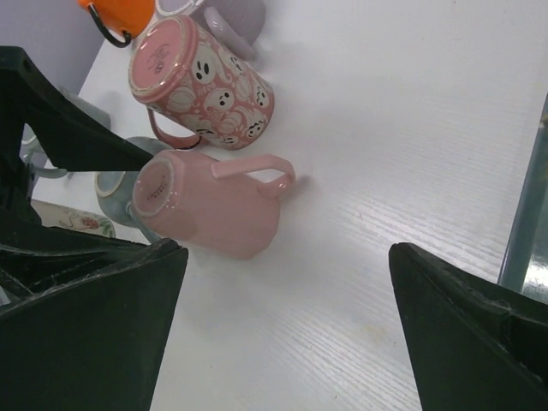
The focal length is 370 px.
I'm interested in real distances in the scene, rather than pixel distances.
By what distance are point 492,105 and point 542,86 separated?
0.03 meters

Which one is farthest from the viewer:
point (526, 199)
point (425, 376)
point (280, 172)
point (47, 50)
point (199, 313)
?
point (47, 50)

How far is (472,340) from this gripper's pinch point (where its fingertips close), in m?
0.08

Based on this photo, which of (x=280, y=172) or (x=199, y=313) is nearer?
(x=280, y=172)

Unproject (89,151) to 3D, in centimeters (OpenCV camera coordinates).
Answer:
(-14.1, -4.1, 28.9)

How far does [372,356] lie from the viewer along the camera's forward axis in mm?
266

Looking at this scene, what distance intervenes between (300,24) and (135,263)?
363 mm

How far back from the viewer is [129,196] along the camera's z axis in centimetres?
35.9

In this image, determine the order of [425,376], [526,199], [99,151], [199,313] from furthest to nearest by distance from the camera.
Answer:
[199,313], [99,151], [526,199], [425,376]

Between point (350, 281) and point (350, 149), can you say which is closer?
point (350, 281)

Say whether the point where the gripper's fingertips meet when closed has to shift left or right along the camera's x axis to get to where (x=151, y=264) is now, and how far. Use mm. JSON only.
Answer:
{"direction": "left", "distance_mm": 43}

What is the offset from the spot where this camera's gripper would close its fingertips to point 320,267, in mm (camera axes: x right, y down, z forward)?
(34, 35, 160)

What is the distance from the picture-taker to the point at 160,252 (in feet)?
0.42

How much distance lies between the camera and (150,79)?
324 mm

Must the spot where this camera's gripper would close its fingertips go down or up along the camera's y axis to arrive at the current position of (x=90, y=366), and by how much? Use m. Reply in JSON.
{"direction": "down", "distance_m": 0.018}

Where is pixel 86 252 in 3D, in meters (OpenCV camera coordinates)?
(-0.117, 0.029, 0.237)

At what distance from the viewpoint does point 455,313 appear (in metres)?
0.09

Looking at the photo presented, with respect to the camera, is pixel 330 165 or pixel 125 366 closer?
pixel 125 366

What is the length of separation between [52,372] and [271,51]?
40.0cm

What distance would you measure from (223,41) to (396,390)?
1.137 feet

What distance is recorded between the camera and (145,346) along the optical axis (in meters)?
0.11

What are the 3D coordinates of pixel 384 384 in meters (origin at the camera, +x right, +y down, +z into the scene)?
(0.078, 0.127, 0.257)

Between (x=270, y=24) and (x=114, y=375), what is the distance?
0.42 metres

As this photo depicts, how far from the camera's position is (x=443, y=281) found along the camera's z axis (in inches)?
3.84

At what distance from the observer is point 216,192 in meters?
0.29

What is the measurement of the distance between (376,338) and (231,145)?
0.774 feet

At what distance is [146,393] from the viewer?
0.11 meters
